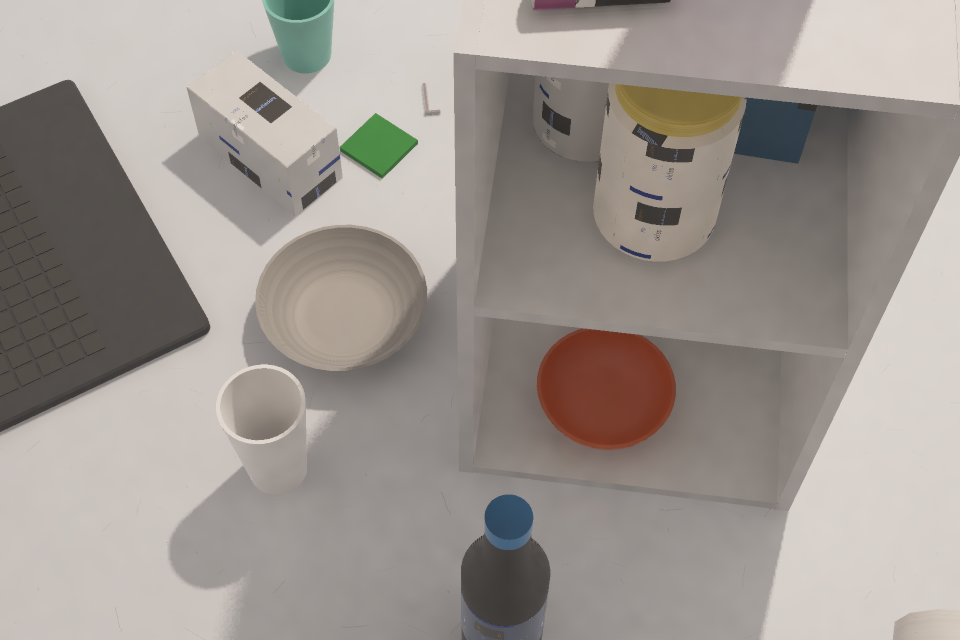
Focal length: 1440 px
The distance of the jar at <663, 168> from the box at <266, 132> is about 480 millimeters.
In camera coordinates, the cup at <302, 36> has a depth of 1305 millimeters.
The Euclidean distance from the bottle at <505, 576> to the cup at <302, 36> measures 596 millimeters.
